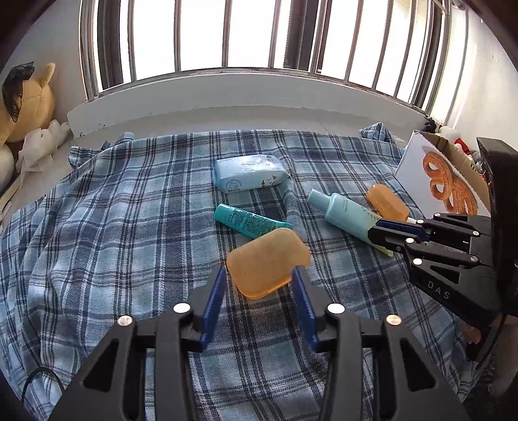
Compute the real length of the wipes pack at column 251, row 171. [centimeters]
around 8.1 cm

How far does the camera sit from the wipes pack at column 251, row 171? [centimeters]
I'd say 21.3 cm.

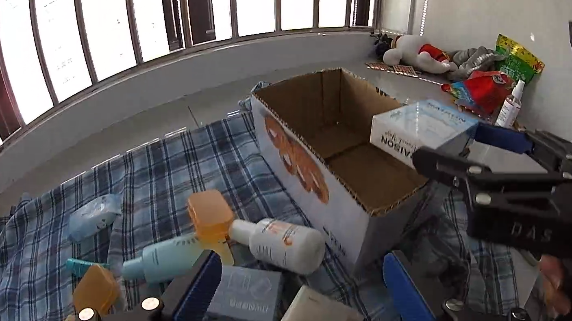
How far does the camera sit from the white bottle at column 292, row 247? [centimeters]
I'd say 18.7 cm.

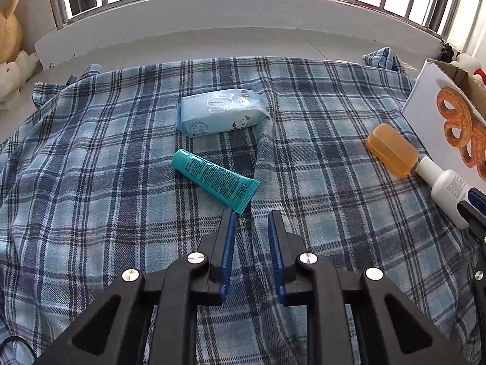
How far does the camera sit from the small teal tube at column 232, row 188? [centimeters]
I'd say 16.0 cm.

